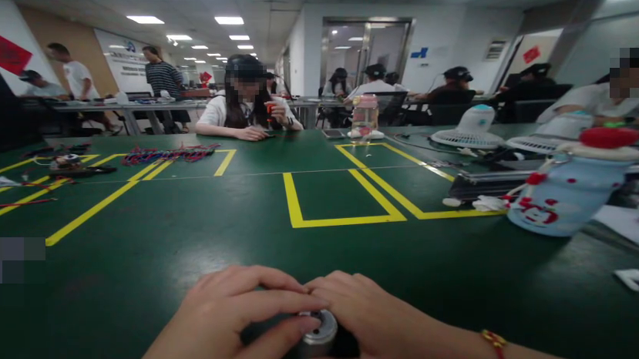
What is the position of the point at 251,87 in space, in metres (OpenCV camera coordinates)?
(-0.370, -0.649, 1.234)

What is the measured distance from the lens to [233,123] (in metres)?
1.13

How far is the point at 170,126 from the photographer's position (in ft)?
11.97

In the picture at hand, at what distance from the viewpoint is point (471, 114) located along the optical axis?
0.87m

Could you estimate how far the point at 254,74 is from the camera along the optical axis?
103.8 centimetres

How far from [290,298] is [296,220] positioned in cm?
22.8

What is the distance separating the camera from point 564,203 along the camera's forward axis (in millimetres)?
356

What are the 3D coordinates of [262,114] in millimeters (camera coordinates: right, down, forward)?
(-306, -452, 1207)

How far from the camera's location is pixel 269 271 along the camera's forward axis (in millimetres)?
181

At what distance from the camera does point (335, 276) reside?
9.70 inches

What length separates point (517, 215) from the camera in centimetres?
40.5

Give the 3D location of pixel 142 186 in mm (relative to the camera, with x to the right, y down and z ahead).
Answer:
(-414, 22, 508)

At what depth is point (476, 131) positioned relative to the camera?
86.1 centimetres
